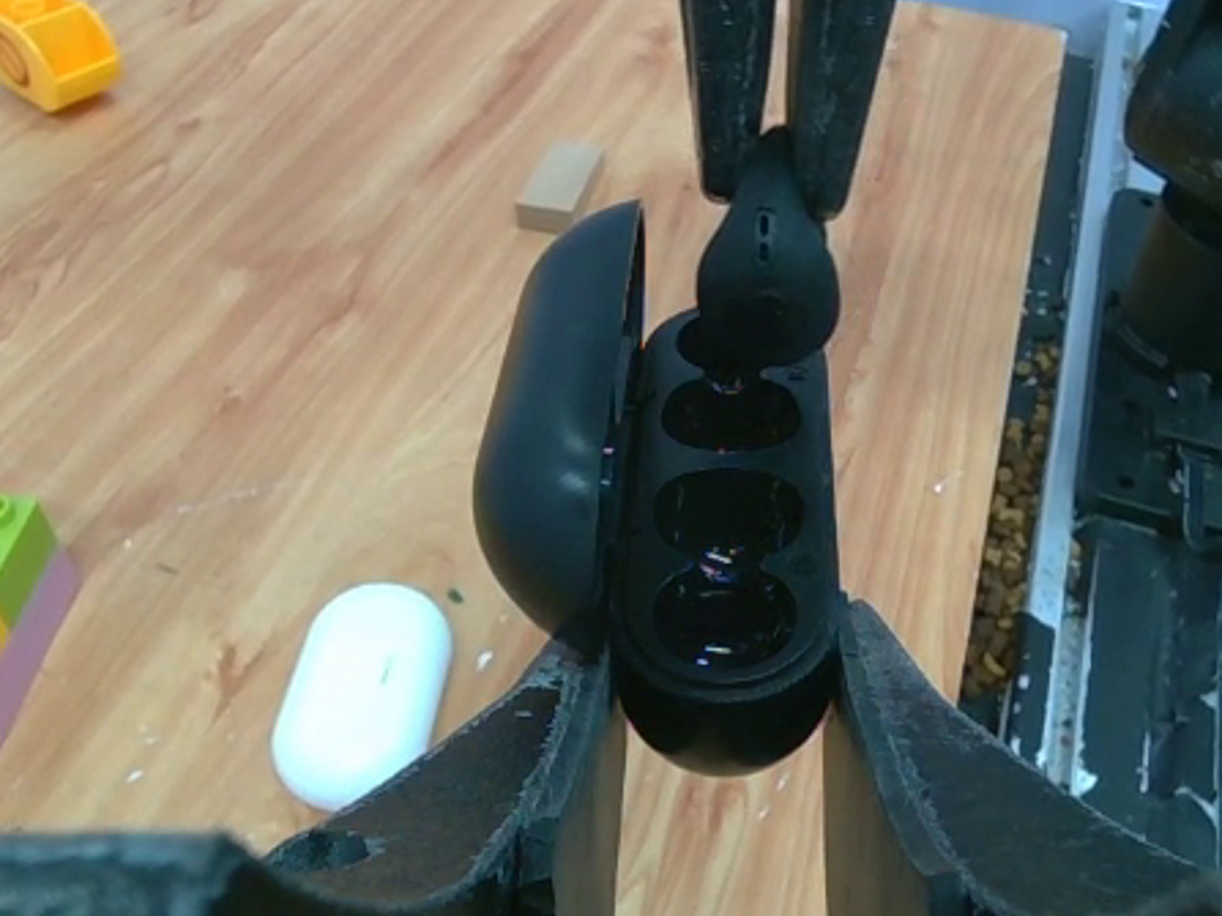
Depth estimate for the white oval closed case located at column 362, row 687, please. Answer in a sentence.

The distance from the camera to the white oval closed case located at column 362, row 687 is 12.2in.

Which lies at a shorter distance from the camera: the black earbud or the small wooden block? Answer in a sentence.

Between the black earbud and the small wooden block, the one that comes first in depth is the black earbud.

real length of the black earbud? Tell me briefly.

The longest visible dimension of the black earbud is 0.9in.

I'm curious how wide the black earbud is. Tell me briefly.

In reality, the black earbud is 0.5in wide.

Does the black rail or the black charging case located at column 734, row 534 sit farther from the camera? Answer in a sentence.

Comparing the black charging case located at column 734, row 534 and the black rail, the more distant object is the black rail.

